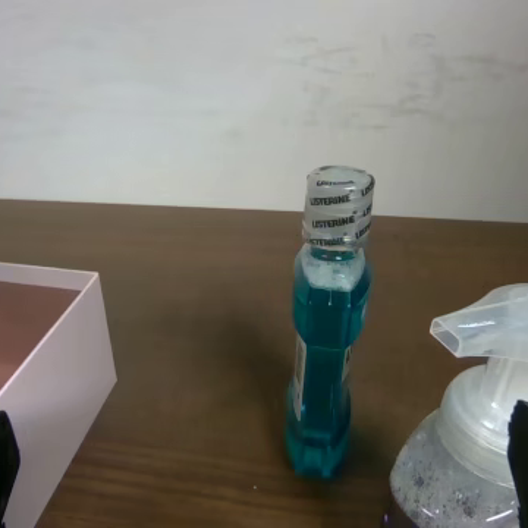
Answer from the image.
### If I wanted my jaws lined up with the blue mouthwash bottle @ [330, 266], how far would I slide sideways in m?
Best guess: 0.039 meters to the right.

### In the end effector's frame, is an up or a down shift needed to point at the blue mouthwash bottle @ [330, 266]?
Go down.

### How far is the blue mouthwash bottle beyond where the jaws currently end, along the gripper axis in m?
0.125 meters or so.

